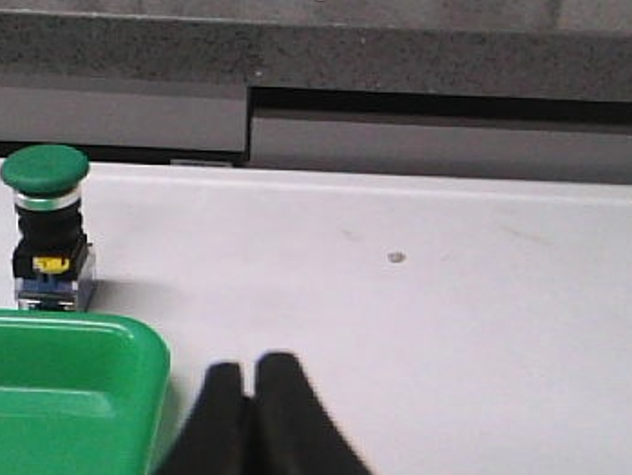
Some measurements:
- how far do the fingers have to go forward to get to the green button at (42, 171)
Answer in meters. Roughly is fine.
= 0.26
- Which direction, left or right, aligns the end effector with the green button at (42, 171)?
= left
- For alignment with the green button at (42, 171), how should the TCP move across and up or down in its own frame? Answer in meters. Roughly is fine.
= left by 0.09 and down by 0.06
